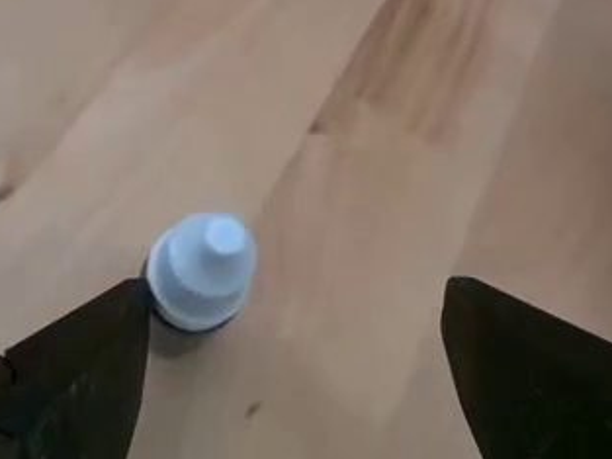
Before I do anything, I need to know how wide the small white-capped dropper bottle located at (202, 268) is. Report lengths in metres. 0.020 m
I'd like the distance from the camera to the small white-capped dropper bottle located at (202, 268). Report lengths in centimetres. 10.5 cm
